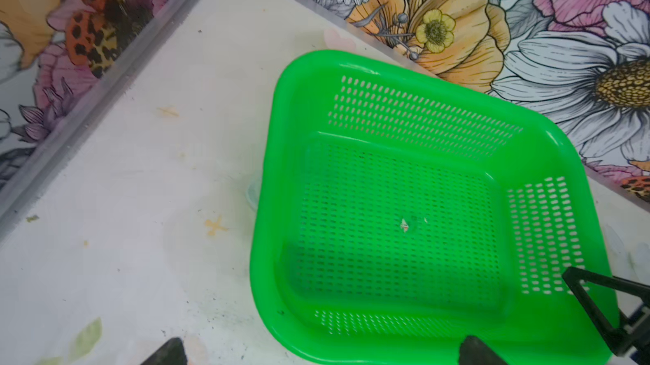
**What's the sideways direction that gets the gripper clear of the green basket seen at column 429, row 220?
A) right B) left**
B

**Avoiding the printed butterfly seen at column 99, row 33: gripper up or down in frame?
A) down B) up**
A

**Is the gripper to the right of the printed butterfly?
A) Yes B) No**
A

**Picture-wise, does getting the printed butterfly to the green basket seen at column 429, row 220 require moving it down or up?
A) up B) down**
B

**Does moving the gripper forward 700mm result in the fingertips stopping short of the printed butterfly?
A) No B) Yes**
A

